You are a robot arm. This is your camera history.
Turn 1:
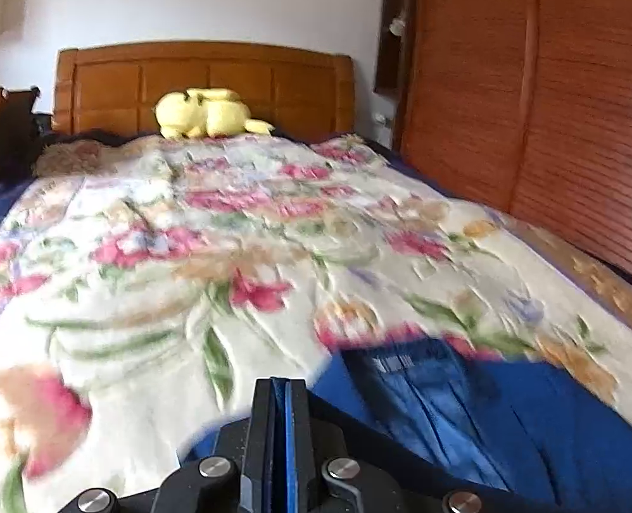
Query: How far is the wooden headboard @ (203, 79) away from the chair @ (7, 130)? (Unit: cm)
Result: 89.4
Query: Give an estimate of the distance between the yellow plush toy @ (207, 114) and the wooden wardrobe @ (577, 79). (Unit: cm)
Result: 124.0
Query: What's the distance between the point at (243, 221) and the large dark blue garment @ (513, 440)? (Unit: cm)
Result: 61.8
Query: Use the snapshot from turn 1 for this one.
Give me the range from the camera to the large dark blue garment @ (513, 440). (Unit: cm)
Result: 29.2
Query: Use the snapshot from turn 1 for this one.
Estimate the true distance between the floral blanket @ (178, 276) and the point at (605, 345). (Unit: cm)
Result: 65.6
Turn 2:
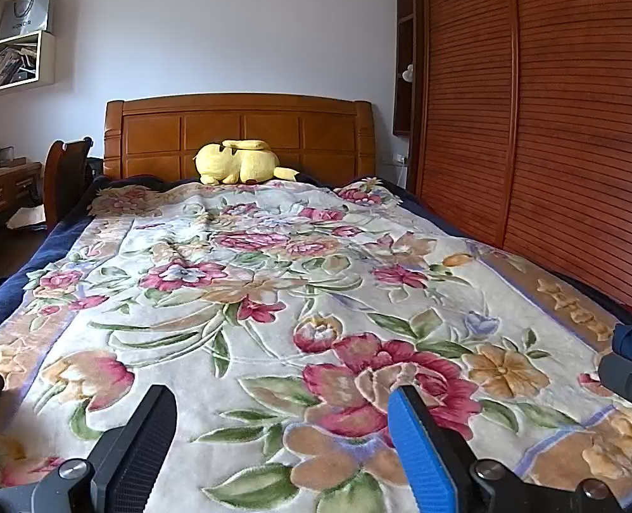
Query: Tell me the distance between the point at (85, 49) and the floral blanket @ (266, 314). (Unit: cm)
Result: 183.3
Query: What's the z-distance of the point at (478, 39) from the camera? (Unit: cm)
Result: 121.6
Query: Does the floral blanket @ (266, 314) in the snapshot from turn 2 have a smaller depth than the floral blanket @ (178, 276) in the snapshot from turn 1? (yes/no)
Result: no
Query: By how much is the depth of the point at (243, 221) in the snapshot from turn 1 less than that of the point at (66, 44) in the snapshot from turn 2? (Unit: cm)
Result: 74.5
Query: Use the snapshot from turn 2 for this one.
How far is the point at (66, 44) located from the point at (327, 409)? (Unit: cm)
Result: 212.9
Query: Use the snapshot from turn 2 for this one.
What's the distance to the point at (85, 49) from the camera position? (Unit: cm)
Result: 155.4
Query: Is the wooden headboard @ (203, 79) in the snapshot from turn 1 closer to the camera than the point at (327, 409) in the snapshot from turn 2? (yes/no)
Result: no
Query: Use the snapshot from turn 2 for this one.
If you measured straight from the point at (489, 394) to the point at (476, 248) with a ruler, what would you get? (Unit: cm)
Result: 53.7
